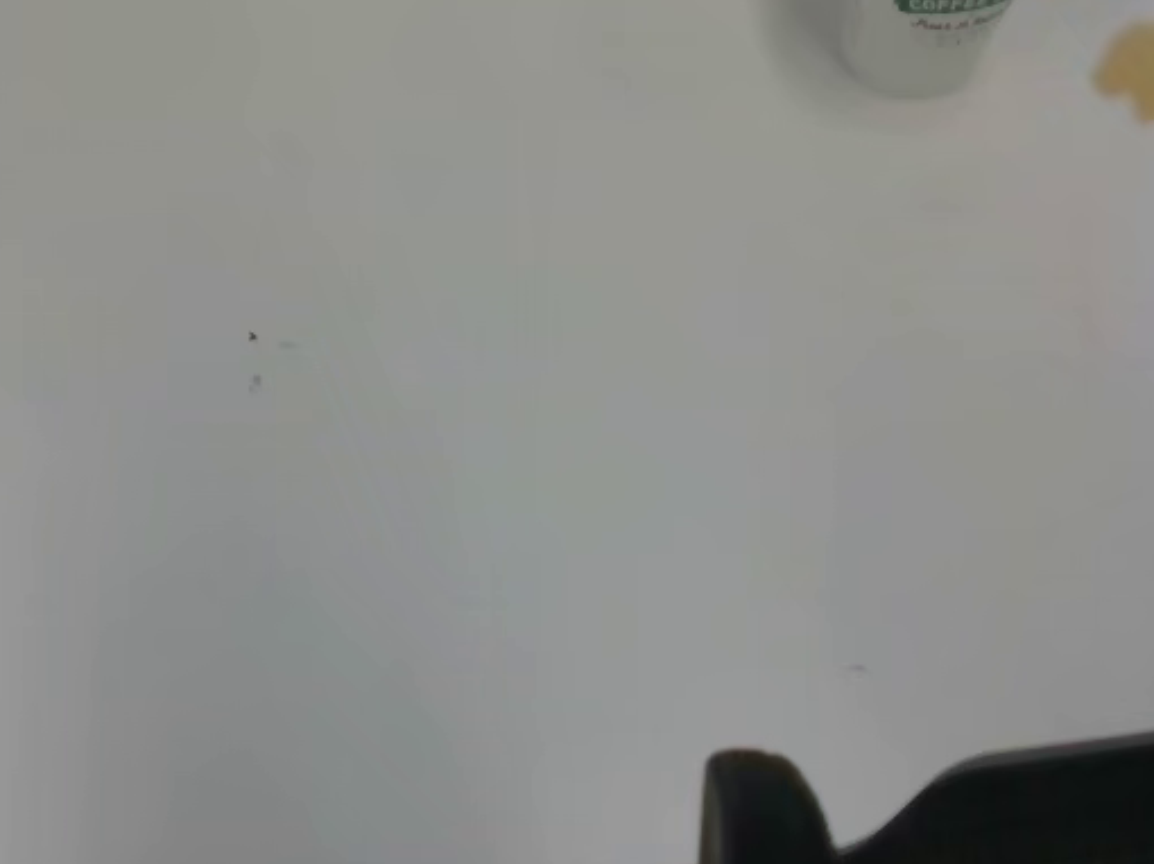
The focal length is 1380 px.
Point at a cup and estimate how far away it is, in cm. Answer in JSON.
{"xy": [910, 32], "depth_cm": 58.3}
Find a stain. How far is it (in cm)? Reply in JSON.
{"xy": [1141, 64], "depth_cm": 60.7}
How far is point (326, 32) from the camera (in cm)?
62.2
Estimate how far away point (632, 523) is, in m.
0.51
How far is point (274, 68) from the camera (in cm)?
61.2
